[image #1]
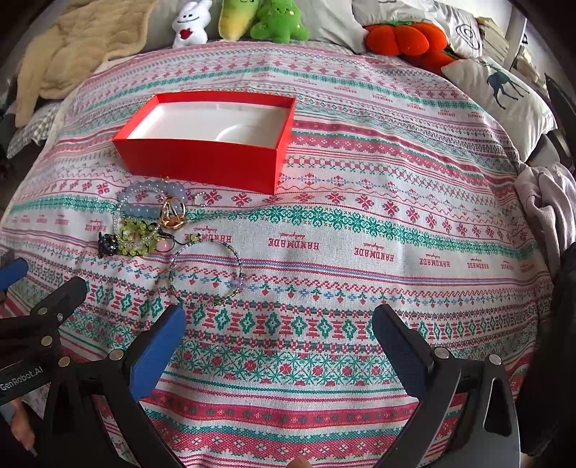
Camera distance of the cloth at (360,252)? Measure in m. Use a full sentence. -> The camera sees the cloth at (360,252) at a depth of 0.180 m.
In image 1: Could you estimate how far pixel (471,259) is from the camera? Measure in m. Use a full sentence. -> The image puts pixel (471,259) at a depth of 0.182 m.
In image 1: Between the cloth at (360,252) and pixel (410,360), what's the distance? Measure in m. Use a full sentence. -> The distance of the cloth at (360,252) from pixel (410,360) is about 0.122 m.
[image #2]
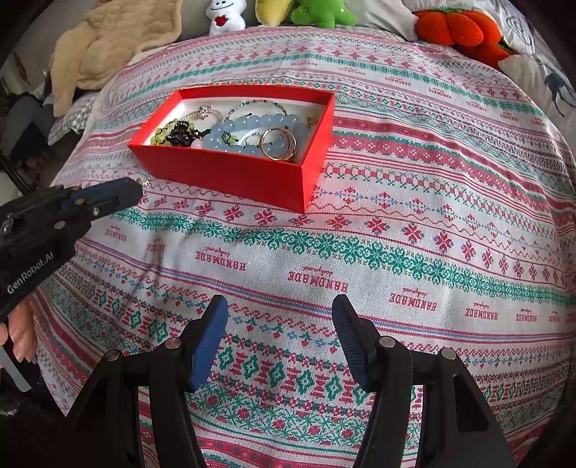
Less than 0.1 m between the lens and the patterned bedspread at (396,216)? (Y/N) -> N
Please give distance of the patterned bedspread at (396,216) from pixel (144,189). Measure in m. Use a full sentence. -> A straight line from the patterned bedspread at (396,216) to pixel (144,189) would be 0.249 m long.
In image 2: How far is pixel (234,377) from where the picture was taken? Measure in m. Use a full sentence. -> From where the picture was taken, pixel (234,377) is about 0.122 m away.
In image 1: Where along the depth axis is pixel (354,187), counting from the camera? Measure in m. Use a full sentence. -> The estimated depth of pixel (354,187) from the camera is 0.212 m.
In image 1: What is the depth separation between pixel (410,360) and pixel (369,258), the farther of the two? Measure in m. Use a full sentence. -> The camera's distance to pixel (369,258) is greater than its distance to pixel (410,360) by 0.114 m.
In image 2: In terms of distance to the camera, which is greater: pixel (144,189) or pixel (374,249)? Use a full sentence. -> Of pixel (144,189) and pixel (374,249), the more remote from the camera is pixel (144,189).
